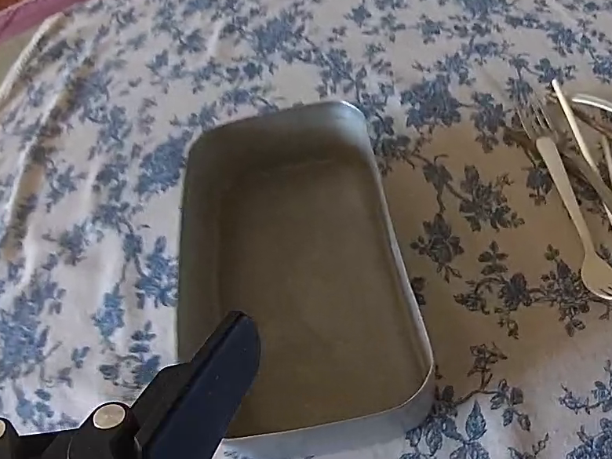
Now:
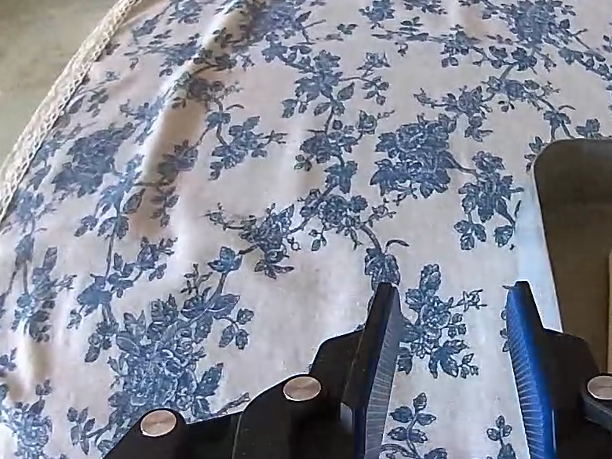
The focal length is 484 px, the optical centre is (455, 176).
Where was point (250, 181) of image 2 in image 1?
[67, 208]
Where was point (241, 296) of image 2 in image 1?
[59, 281]
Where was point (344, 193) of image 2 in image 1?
[117, 202]
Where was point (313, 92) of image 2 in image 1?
[107, 138]
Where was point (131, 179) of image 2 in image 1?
[2, 226]
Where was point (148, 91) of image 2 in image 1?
[11, 165]
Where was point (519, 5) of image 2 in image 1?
[267, 24]
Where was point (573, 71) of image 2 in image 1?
[293, 67]
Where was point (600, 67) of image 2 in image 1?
[317, 57]
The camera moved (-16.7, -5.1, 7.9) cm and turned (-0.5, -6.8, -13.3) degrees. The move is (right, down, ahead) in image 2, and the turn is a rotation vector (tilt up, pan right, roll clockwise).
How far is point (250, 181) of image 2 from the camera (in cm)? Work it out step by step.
Same point in image 1: (67, 208)
Lens distortion: too large to triangulate
Depth ≈ 26.9 cm
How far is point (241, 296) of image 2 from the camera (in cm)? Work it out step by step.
Same point in image 1: (59, 281)
Lens distortion: too large to triangulate
Depth ≈ 22.1 cm
